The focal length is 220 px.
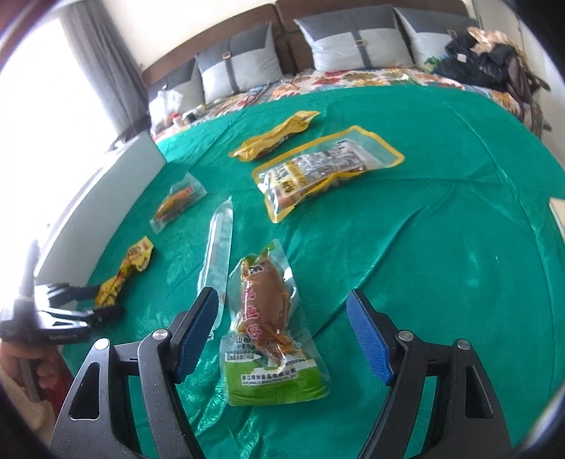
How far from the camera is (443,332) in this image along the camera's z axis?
0.098m

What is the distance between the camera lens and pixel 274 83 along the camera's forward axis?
979 mm

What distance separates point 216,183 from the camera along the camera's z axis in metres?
0.299

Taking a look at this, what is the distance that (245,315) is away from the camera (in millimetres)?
123

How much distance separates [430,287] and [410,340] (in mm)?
75

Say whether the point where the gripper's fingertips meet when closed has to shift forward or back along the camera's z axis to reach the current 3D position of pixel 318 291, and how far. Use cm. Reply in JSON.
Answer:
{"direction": "forward", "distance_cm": 2.0}

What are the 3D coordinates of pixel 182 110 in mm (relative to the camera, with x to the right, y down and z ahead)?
(-664, -841, 1212)

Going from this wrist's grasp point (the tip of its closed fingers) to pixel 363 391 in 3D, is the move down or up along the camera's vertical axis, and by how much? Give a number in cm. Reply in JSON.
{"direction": "down", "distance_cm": 5.6}

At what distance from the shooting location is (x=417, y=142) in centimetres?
21.7

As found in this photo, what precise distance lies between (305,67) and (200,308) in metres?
1.414

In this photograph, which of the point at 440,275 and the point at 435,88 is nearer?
the point at 440,275

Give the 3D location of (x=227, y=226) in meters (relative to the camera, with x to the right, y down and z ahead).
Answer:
(-0.050, -0.007, 0.209)

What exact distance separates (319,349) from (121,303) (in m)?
0.235

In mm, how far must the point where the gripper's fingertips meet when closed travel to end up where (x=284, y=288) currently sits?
13

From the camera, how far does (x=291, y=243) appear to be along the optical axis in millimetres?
185

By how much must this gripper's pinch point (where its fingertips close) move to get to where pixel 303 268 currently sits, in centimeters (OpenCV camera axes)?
(1.7, -1.0, 3.7)

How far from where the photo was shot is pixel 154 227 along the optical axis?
10.62 inches

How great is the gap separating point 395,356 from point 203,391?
0.442 ft

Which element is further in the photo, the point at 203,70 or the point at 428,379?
the point at 203,70

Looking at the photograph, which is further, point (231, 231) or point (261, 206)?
point (261, 206)

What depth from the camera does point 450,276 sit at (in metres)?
0.117

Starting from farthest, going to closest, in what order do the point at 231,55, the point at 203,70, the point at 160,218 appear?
the point at 203,70 > the point at 231,55 > the point at 160,218

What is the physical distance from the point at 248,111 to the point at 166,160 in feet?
0.813

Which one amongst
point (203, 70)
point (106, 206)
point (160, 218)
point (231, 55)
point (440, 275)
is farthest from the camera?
point (203, 70)

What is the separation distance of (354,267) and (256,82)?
127.6cm

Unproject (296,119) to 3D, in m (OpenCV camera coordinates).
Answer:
(0.027, -0.178, 0.308)

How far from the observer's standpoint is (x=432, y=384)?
8.1 centimetres
